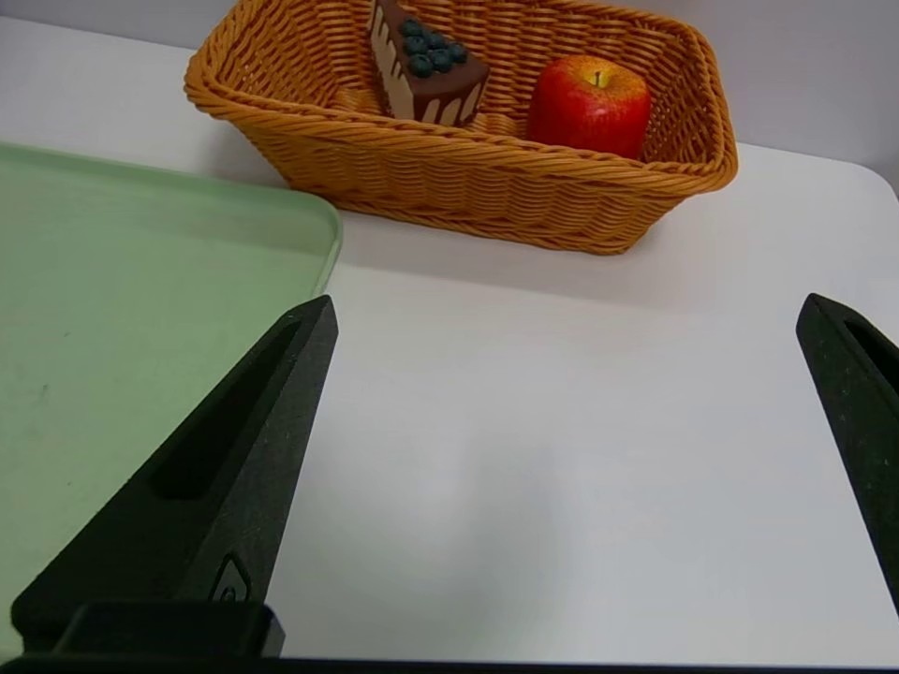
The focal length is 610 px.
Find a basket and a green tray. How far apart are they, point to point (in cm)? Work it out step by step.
Basket: at (280, 78), depth: about 38.7 cm
Green tray: at (135, 270), depth: about 33.1 cm
Difference across the image: about 14.2 cm
Depth difference = 38.7 - 33.1 = 5.6 cm
Total distance = sqrt(difference across the image^2 + depth difference^2) = sqrt(14.2^2 + 5.6^2) = 15.3 cm
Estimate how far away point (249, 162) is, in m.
0.41
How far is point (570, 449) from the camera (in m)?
0.30
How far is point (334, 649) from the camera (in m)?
0.23
